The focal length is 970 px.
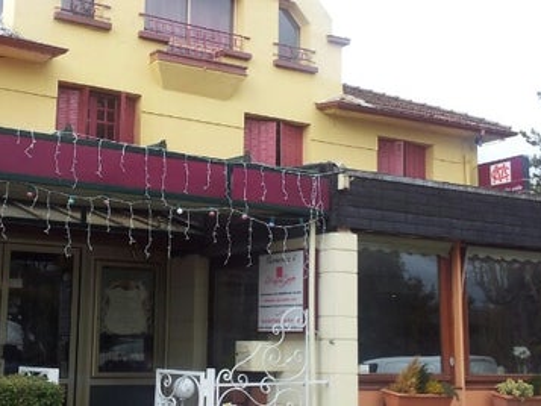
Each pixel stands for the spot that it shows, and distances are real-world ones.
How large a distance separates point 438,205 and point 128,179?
4.18 metres

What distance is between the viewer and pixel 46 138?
934 cm

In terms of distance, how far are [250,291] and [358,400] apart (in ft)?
6.77

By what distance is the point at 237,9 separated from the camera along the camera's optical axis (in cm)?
1606

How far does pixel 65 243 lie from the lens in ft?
43.5

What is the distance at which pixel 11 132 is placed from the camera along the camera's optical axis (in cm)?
911

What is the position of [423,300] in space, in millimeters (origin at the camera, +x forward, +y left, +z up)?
(12345, -1917, -1229)

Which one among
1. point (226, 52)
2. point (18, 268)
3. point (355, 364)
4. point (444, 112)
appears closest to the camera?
point (355, 364)

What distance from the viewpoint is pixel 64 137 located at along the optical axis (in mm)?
9451

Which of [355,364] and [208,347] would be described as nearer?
[355,364]

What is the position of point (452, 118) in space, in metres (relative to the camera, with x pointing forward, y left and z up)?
(17.70, -3.26, 1.51)

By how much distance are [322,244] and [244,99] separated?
16.6ft

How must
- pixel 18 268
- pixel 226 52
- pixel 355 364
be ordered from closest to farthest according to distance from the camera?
pixel 355 364
pixel 18 268
pixel 226 52

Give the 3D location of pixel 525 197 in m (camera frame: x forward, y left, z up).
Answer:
(12.99, -3.33, 0.07)

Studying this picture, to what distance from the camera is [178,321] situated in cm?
1361

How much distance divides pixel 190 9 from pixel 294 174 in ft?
18.1

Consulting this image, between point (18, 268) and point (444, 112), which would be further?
point (444, 112)

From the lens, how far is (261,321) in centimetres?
1183

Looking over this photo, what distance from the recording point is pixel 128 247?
13.6 metres

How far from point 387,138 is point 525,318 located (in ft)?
16.5

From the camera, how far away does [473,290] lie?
12.8 metres

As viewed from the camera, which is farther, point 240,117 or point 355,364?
point 240,117

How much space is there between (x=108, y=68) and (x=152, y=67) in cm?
72
